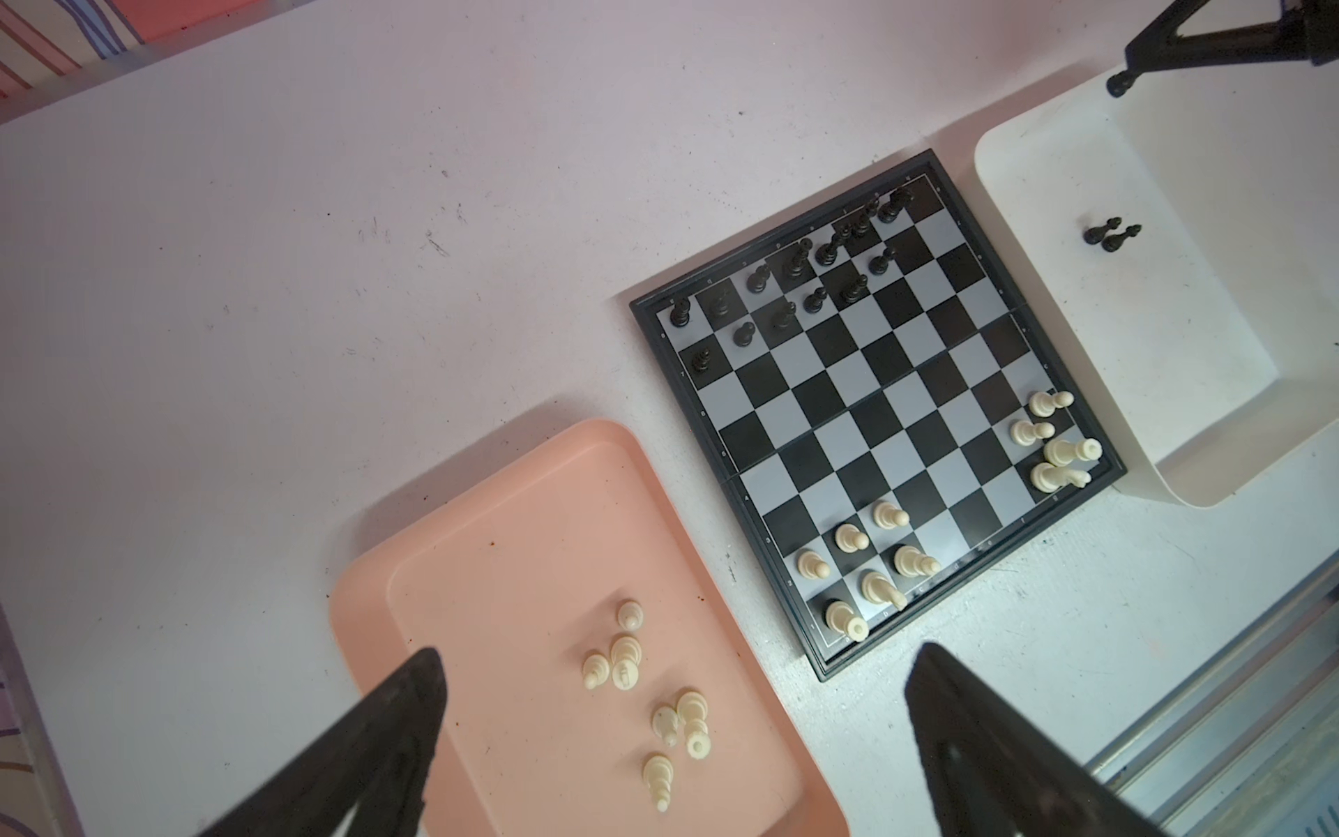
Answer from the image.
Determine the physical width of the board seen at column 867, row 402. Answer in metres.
The board seen at column 867, row 402: about 0.245 m.
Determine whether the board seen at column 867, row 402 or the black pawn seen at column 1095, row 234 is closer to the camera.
The nearer one is the board.
